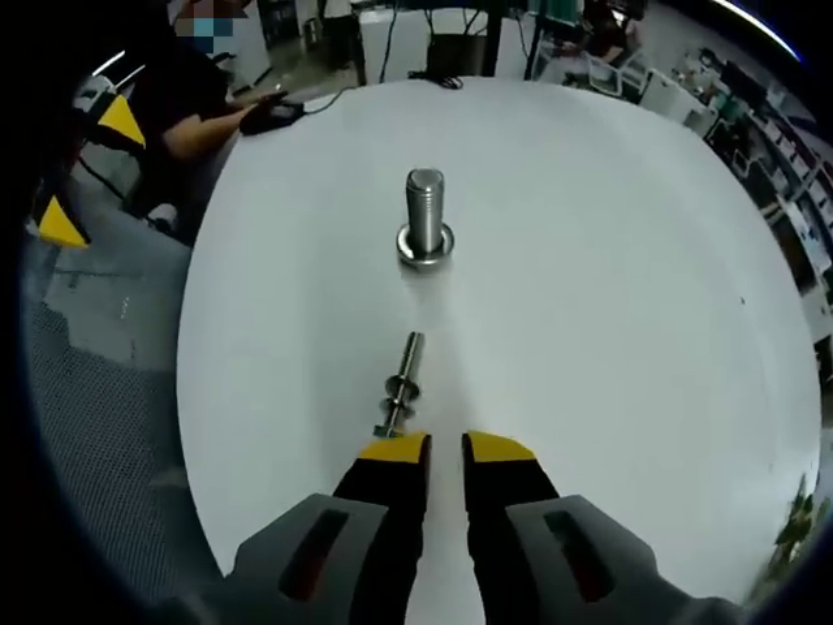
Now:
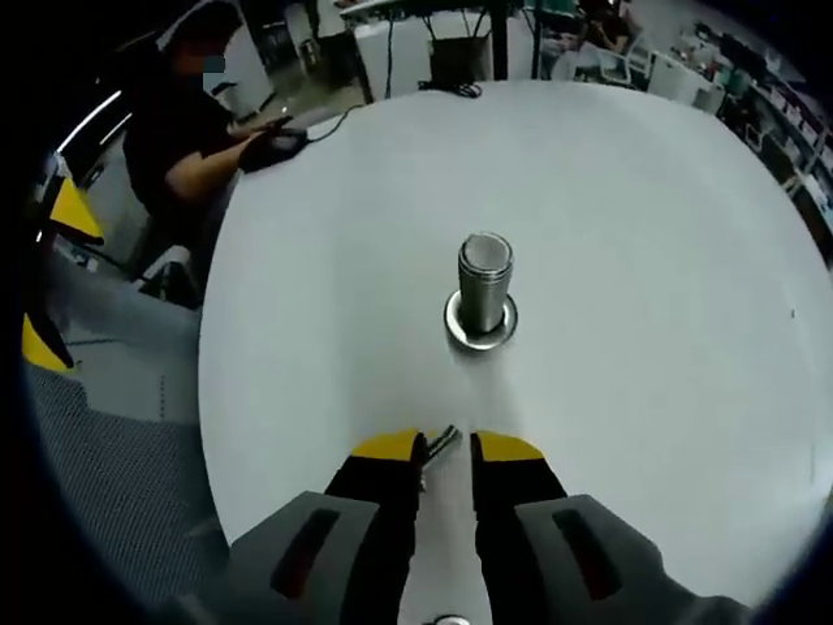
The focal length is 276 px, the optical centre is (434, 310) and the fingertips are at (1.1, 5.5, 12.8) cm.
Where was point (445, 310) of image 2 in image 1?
[399, 235]
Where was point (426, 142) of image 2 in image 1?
[406, 122]
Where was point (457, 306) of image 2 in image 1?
[407, 235]
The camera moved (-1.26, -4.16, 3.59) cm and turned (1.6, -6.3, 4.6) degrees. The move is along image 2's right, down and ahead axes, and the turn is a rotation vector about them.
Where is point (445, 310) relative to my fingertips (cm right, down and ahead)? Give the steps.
In image 1: (399, 235)
Lens distortion: small
Corrected for the turn = (399, 235) rotated by (-1.6, 6.3, -4.6) degrees = (424, 246)
Parallax in y = 246 - 310 = -64 px
Pixels from centre = 246 - 310 = -64 px
Depth = (focal length × move down - pixels from centre × move ahead) / parallax = (276 × (-4.16) - (-64) × 3.59) / (-64) = (-1148.16 - (-229.76)) / (-64) = -918.4 / (-64) = 14.3 cm
Right of the camera = (x - centre x) × depth / focal length = (445 - 434) × 14.3 / 276 = 0.6 cm
Down from the camera = (y - centre y) × depth / focal length = (310 - 310) × 14.3 / 276 = 0.0 cm
Offset = (right, down, depth) - fingertips = (0.6, 0.0, 14.3) - (1.1, 5.5, 12.8) = (-0.5, -5.5, 1.5) cm
Between the fingers? no
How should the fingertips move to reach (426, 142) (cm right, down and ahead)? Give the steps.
In image 1: (406, 122)
Lens distortion: too large to triangulate
Depth by eye ≈ 23.3 cm
Right of the camera ≈ -0.9 cm
Down from the camera ≈ -16.4 cm
Offset = (right, down, depth) - fingertips = (-0.9, -16.4, 23.3) - (1.1, 5.5, 12.8) = (-2.0, -21.9, 10.5) cm
Between the fingers? no
